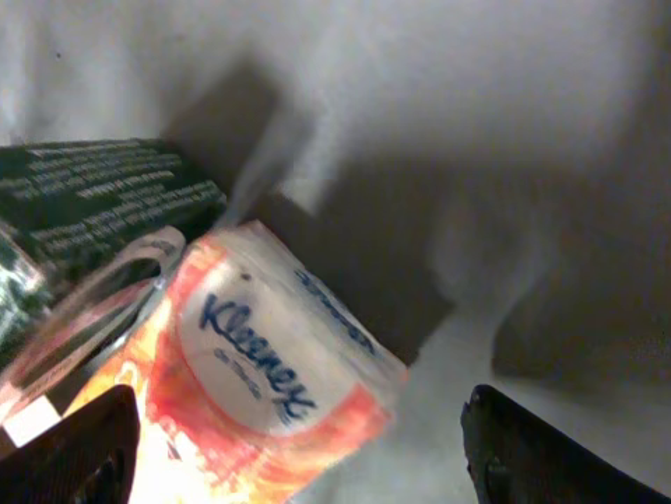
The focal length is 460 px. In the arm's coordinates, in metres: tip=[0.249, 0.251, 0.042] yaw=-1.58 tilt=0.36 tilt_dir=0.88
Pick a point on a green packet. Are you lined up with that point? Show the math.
Green packet: pixel (39, 230)
Where the gripper would land: (292, 413)
Offset right in the image ≈ -0.025 m
Offset up in the image ≈ 0.043 m
Image right, in the arm's axes = (cos(yaw), sin(yaw)) = (cos(-1.58), sin(-1.58)) = (-0.009, -1.000)
Image up, in the arm's axes = (-sin(yaw), cos(yaw)) = (1.000, -0.009)
Move = offset right · image right + offset up · image up = -0.025 · (-0.009, -1.000) + 0.043 · (1.000, -0.009) = (0.043, 0.025) m
Target = tip + move = (0.249, 0.251) + (0.043, 0.025) = (0.292, 0.276) m
Distance to move = √(0.043² + 0.025²) = 0.050 m
Lined up (within 0.02 m)? 0.050 ≥ 0.02, so no
